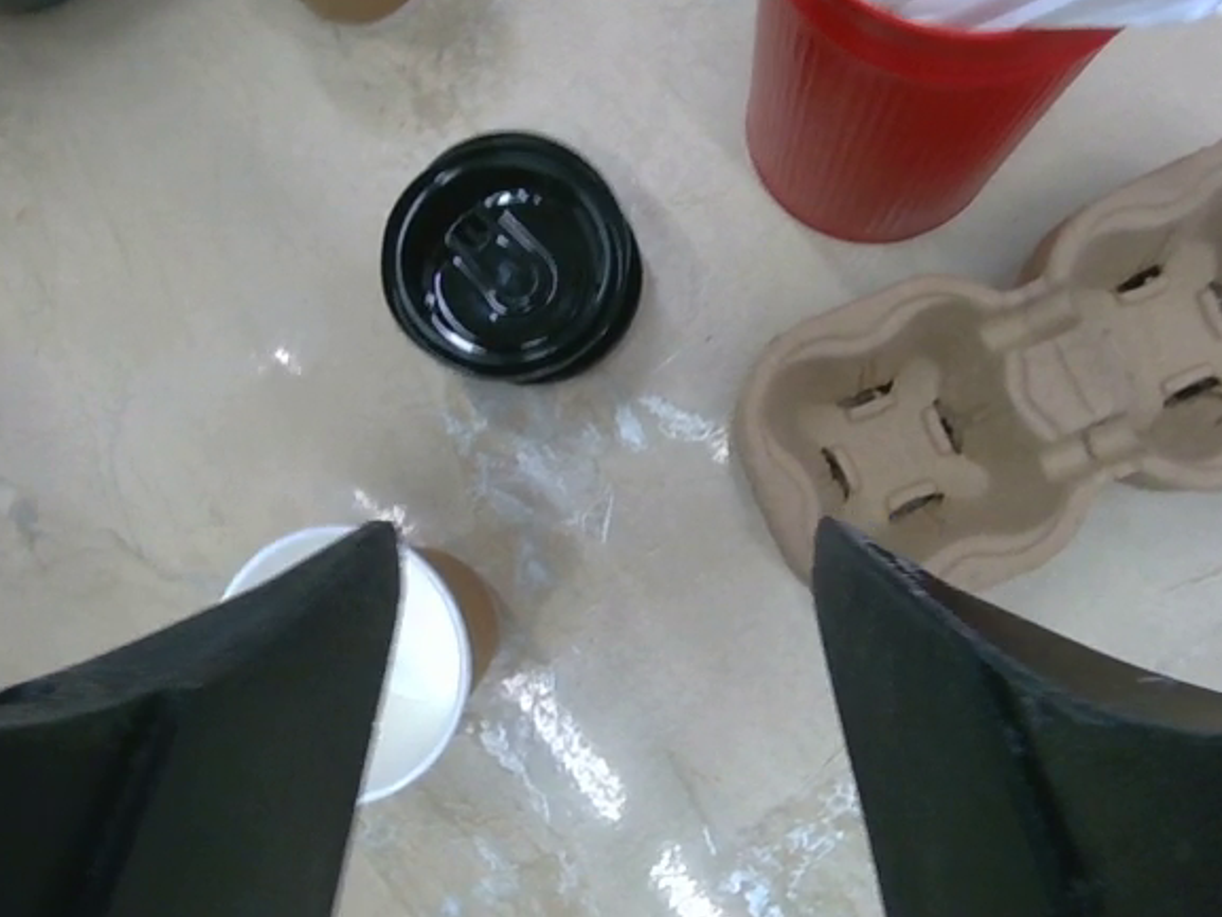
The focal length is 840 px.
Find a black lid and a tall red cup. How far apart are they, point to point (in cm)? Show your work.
Black lid: pixel (509, 255), depth ≈ 32.0 cm
Tall red cup: pixel (886, 117), depth ≈ 24.2 cm
Offset in the image plane ≈ 12.2 cm
Depth offset = 32.0 − 24.2 = 7.8 cm
Total distance = √(offset in the image plane² + depth offset²) = √(12.2² + 7.8²) = 14.5 cm
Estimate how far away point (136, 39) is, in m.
0.39
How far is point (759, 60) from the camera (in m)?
0.29
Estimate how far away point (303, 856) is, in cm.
10.2
